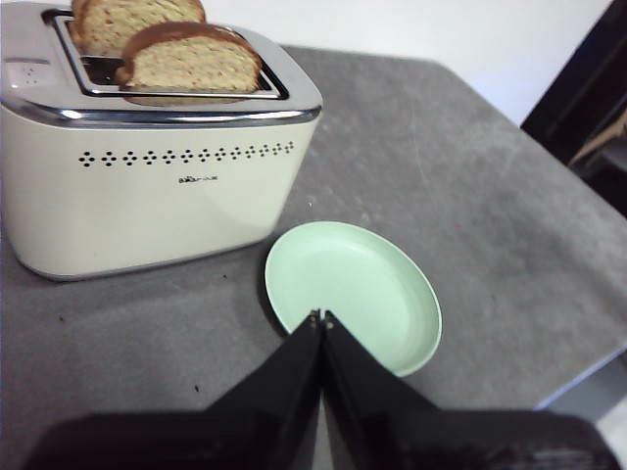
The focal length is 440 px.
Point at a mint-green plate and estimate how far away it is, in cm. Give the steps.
Location: (355, 294)
Edge pixels: (266, 258), (441, 325)
Size in pixels = √((441 - 266)² + (325 - 258)²) = 187 px
Actual size ≈ 20.8 cm
Distance = focal length × actual size / size in pixels = 440 × 20.8 / 187 = 48.9 cm
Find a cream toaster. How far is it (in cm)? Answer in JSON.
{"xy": [148, 185], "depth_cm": 34.3}
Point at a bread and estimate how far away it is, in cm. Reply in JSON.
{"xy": [132, 19], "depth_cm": 33.9}
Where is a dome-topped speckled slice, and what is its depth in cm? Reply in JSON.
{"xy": [191, 62], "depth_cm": 31.8}
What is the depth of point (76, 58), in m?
0.313
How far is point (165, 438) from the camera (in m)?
0.054
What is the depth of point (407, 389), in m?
0.087
